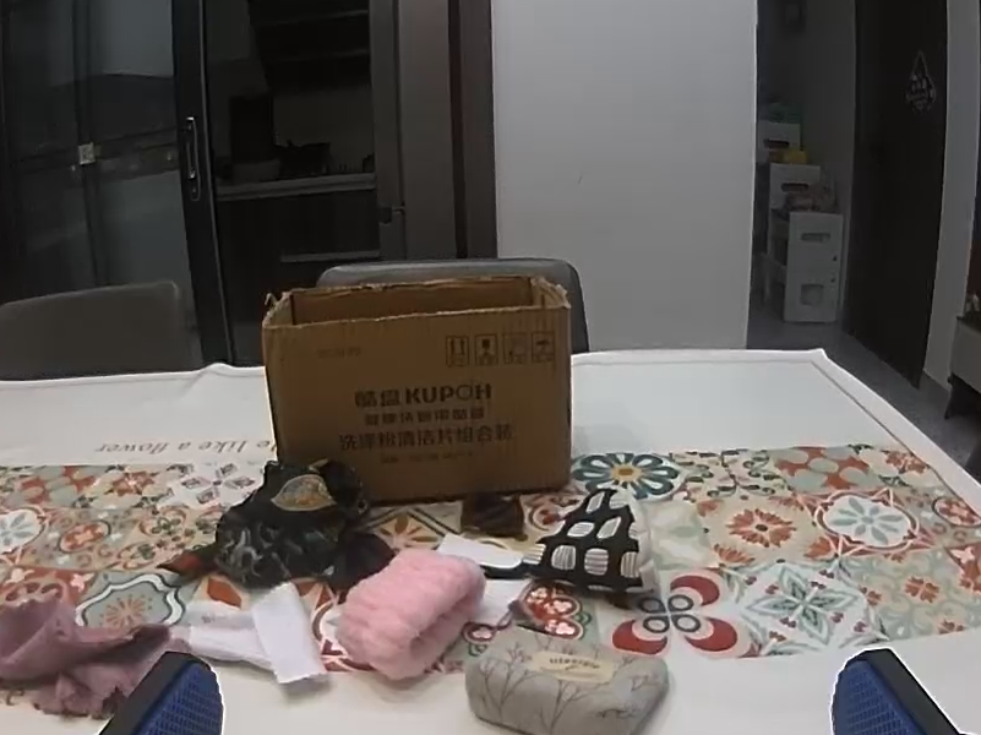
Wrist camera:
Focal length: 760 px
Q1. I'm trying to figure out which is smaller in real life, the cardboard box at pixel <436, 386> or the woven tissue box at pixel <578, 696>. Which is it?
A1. the woven tissue box

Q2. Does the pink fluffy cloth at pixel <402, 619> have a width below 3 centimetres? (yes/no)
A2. no

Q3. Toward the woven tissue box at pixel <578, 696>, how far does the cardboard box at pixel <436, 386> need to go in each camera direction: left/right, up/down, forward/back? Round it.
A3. right 9 centimetres, then down 16 centimetres, then back 21 centimetres

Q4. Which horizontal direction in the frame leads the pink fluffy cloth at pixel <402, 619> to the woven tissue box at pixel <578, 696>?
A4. right

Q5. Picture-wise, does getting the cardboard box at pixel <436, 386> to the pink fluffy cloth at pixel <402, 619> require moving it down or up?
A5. down

